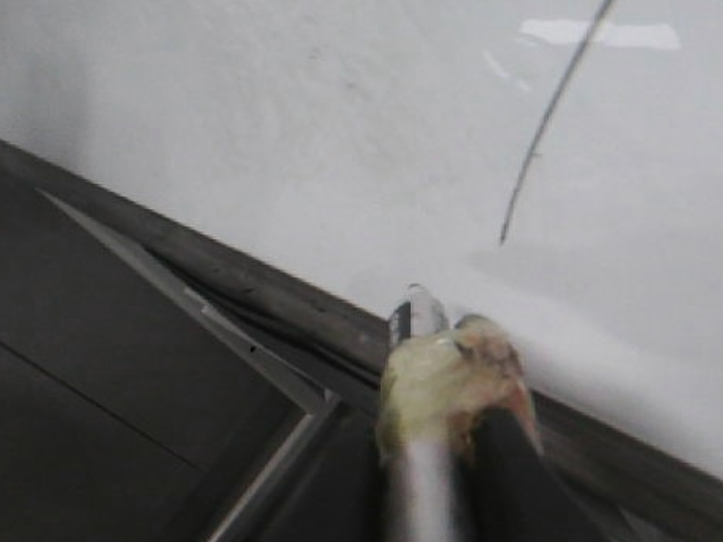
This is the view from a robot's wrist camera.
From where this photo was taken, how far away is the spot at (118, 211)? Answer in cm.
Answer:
Approx. 41.9 cm.
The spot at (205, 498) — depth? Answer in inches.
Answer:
Approx. 53.7 in.
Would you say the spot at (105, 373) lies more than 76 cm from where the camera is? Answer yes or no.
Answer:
Yes.
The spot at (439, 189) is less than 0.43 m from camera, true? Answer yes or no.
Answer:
Yes.
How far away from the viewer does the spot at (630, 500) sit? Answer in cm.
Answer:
Approx. 19.3 cm.
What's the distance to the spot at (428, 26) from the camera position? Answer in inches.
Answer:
Approx. 8.6 in.
